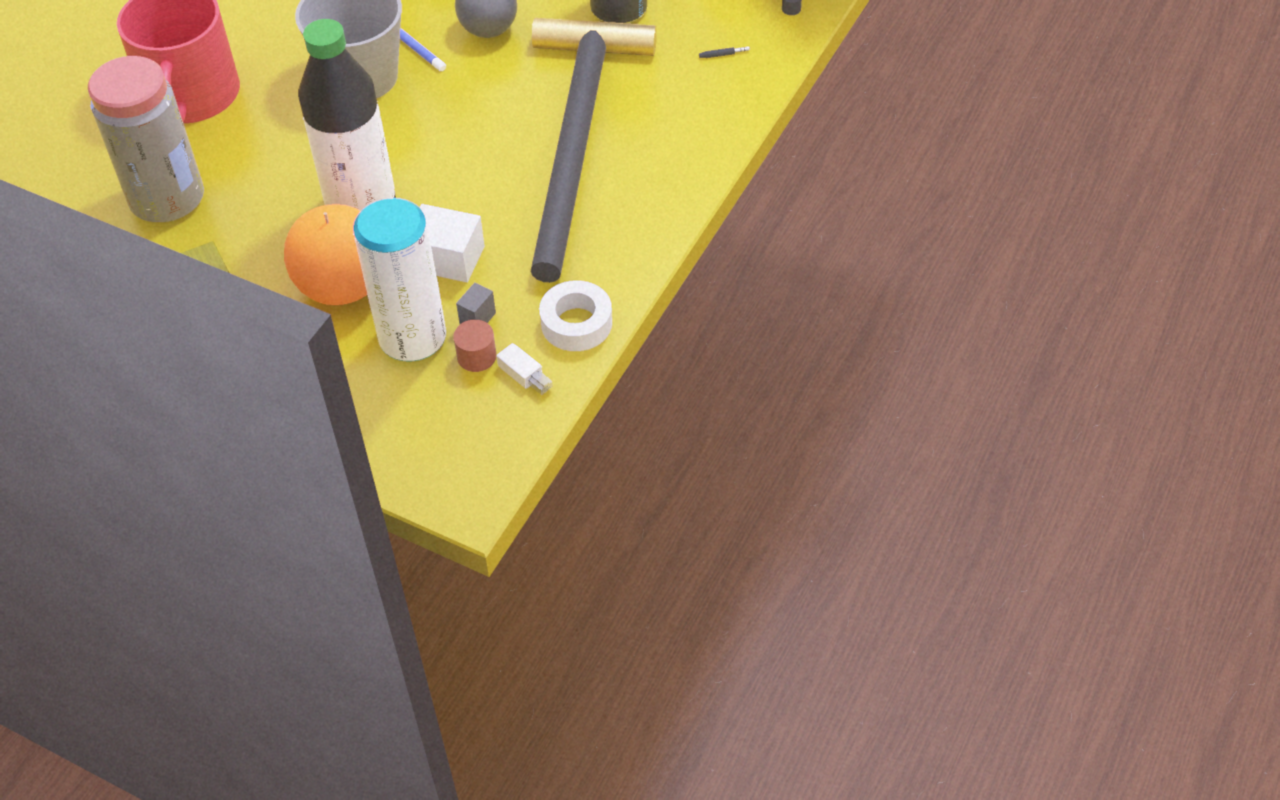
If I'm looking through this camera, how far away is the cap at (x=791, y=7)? 1.51 m
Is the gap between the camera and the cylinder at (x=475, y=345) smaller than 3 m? yes
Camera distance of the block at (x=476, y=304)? 1.28 m
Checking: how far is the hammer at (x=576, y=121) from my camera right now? 1.41 m
